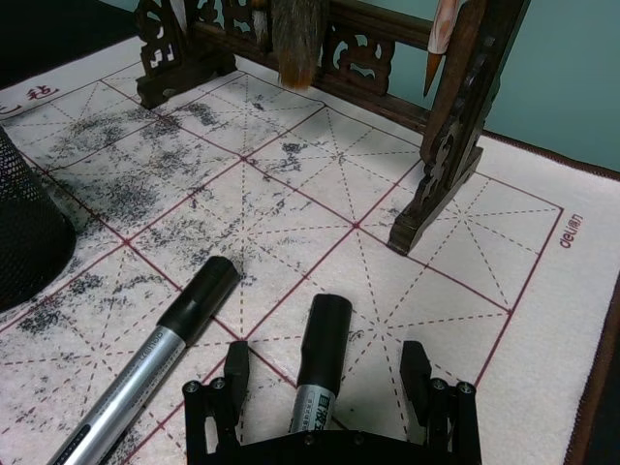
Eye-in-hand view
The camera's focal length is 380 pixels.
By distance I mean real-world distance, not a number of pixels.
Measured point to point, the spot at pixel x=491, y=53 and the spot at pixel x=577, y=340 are 5.8 in apart.
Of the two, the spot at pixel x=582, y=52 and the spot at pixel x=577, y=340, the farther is the spot at pixel x=582, y=52.
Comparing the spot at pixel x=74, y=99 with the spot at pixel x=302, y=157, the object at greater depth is the spot at pixel x=74, y=99.
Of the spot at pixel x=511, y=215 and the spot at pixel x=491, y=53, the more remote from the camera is the spot at pixel x=511, y=215.
